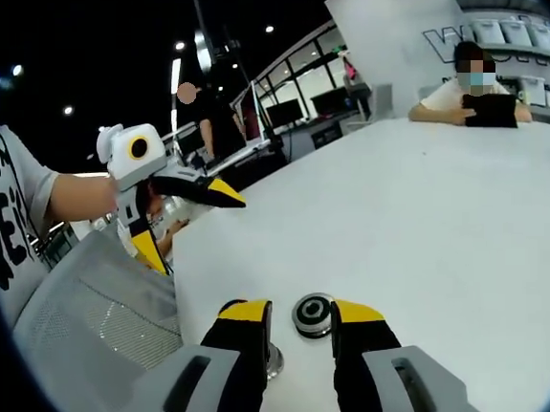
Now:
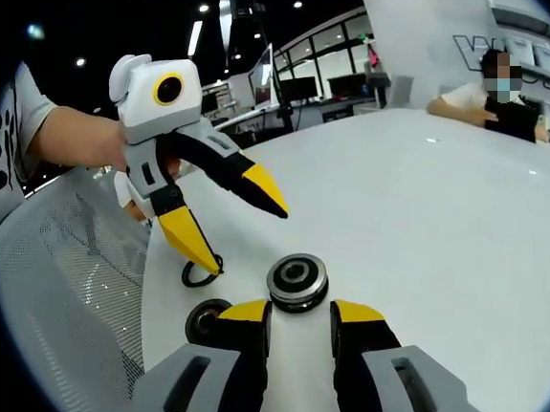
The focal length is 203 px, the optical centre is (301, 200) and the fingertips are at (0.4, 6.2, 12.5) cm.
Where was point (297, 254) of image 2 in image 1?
[314, 294]
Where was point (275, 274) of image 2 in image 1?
[298, 311]
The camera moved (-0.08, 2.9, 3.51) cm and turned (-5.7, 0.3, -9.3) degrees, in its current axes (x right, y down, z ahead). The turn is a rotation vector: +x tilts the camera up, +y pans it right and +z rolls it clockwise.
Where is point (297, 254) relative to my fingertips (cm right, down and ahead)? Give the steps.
Same point in image 1: (314, 294)
Lens distortion: too large to triangulate
Depth by eye ≈ 14.7 cm
Right of the camera = (x − centre x) × depth ÷ focal length = (297 − 301) × 14.7 ÷ 203 = -0.3 cm
Down from the camera = (y − centre y) × depth ÷ focal length = (254 − 200) × 14.7 ÷ 203 = 3.9 cm
Offset = (right, down, depth) − fingertips = (-0.3, 3.9, 14.7) − (0.4, 6.2, 12.5) = (-0.7, -2.3, 2.2) cm
Would closing now pinch that exact spot? no
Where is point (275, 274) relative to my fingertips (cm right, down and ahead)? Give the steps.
Same point in image 1: (298, 311)
Lens distortion: too large to triangulate
Depth by eye ≈ 13.4 cm
Right of the camera ≈ -1.8 cm
Down from the camera ≈ 5.2 cm
Offset = (right, down, depth) − fingertips = (-1.8, 5.2, 13.4) − (0.4, 6.2, 12.5) = (-2.2, -1.0, 0.9) cm
Would closing now pinch that exact spot? maybe
